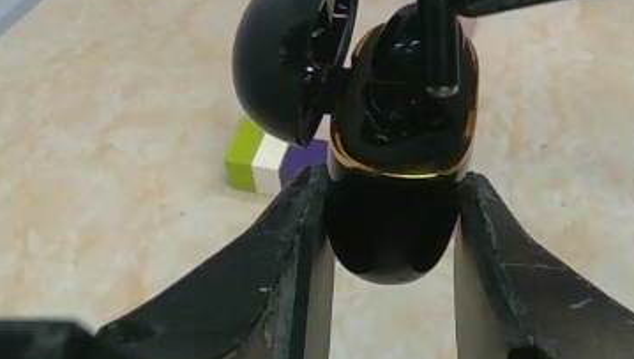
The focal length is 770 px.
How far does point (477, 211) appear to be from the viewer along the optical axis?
0.382 feet

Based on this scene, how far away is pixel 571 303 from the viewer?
0.083 meters

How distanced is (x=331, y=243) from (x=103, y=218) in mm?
438

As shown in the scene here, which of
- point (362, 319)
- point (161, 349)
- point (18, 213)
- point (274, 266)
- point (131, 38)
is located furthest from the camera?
point (131, 38)

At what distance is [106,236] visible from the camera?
0.533 meters

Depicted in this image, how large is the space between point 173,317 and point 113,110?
543 millimetres

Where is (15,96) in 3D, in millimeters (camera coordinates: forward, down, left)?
(620, -67, 236)

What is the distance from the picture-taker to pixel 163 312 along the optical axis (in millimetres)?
84

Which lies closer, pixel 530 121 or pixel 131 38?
pixel 530 121

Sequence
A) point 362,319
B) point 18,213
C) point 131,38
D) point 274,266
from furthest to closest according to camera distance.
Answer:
1. point 131,38
2. point 18,213
3. point 362,319
4. point 274,266

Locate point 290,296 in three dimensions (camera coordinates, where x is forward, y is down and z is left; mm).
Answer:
(90, 13, 3)

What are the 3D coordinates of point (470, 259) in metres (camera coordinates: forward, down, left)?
(0.103, 0.011, -0.021)

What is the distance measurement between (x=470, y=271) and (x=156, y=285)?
0.425 meters

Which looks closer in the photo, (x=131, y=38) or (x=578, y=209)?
(x=578, y=209)

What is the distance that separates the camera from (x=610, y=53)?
60.1cm

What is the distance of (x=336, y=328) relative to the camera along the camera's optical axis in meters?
0.478

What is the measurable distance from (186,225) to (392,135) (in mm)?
432

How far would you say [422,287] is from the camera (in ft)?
1.605

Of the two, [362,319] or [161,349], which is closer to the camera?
[161,349]

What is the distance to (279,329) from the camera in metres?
0.082

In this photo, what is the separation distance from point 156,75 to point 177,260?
17.6 cm

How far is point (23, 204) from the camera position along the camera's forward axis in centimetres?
55.4

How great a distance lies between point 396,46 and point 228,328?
55 millimetres
